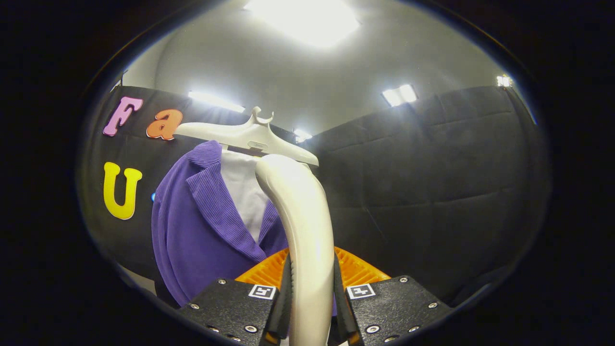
camera distance the white shirt @ 242,187 minus the cream-white garment steamer @ 302,226 - 167 millimetres
the purple corduroy jacket @ 192,230 distance from lens - 184 millimetres
measured depth of point 177,170 - 194 millimetres
the cream-white garment steamer @ 302,226–point 381,264 distance - 697 millimetres
3D distance between point 351,197 and the purple corduroy jacket @ 192,230 - 706 millimetres
point 401,191 farther than point 203,230 by - 406 millimetres
the white shirt @ 242,187 / point 177,170 distance - 134 millimetres
point 351,197 z-depth - 773 millimetres
